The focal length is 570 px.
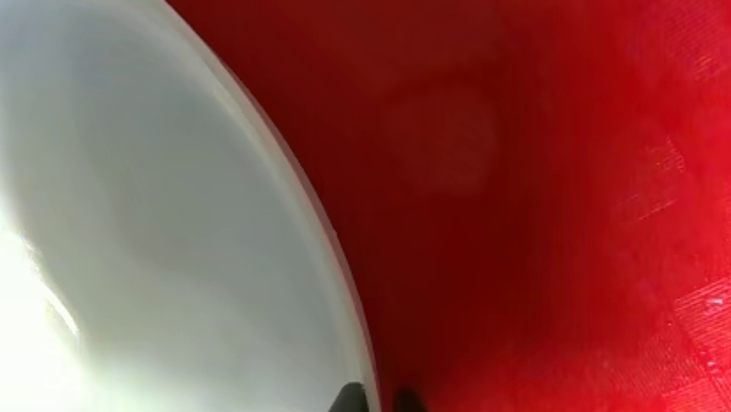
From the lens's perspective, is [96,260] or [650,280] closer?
[650,280]

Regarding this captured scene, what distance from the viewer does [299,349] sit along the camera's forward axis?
9.9 cm

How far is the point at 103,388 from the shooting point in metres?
0.116

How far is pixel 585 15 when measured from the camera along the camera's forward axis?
0.261 feet

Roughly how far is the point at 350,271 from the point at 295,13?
0.043m

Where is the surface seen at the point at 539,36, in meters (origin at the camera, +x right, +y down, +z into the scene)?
(0.025, -0.025, 0.082)

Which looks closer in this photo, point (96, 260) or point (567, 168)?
point (567, 168)

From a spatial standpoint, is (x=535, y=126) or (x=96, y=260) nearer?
(x=535, y=126)

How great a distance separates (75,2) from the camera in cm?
9.8

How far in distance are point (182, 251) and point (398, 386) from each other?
0.147ft

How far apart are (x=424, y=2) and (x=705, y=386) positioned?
0.234ft

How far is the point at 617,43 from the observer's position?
0.259 ft

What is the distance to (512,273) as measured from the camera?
0.090 m

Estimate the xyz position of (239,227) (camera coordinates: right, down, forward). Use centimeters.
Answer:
(-2.1, 0.4, 9.8)

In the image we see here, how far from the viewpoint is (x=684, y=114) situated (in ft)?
0.256

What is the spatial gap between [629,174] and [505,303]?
0.027m

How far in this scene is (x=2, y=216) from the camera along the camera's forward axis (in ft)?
0.379

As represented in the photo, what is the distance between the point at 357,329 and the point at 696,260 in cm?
5.3

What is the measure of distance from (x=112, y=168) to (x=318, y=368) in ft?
0.169

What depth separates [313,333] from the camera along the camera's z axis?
0.098 metres

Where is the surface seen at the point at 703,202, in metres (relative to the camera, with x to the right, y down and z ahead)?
(0.048, 0.000, 0.080)
